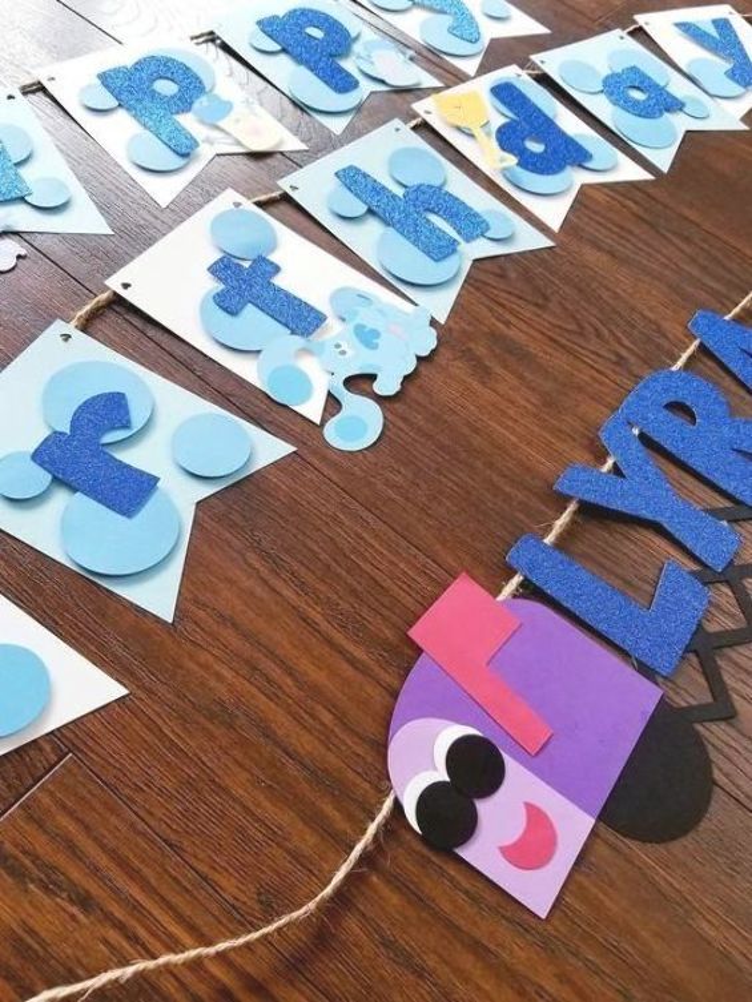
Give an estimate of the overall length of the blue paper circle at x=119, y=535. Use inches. About 2 in.
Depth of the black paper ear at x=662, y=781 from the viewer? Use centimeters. Roughly 77 cm.
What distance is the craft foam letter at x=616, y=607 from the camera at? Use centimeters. Roughly 81 cm.
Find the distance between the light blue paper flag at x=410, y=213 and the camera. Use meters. I'd estimate 0.95 m.
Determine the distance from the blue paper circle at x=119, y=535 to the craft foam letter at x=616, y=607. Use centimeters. roughly 26 cm
